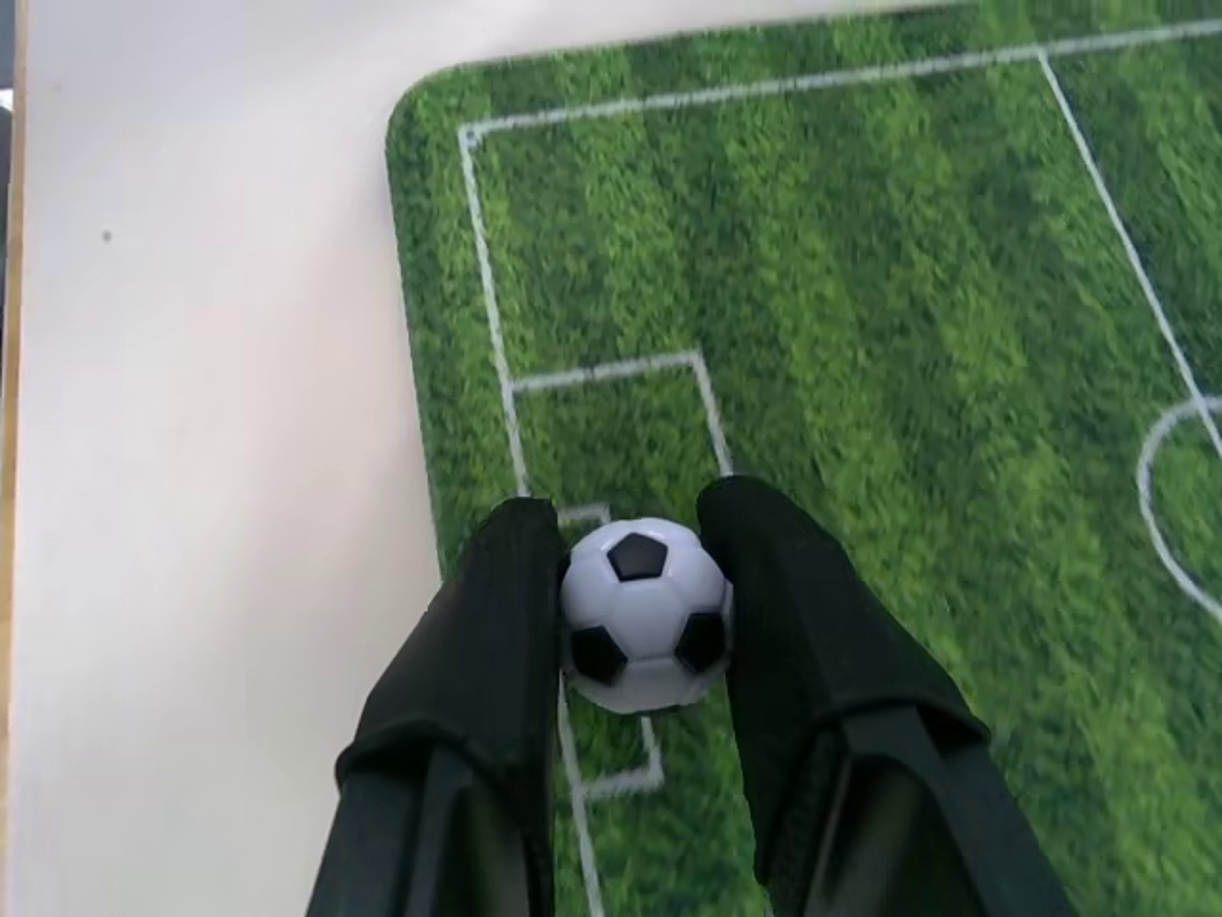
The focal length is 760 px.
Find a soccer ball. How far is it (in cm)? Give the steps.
Pixel: (644, 612)
Opposite edges: (647, 518), (647, 713)
Apparent size = 713 − 518 = 195 px
Actual size ≈ 2.2 cm
Distance = focal length × actual size / apparent size = 760 × 2.2 / 195 = 8.6 cm
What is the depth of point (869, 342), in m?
0.122
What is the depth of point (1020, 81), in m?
0.138
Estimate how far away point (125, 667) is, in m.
0.108
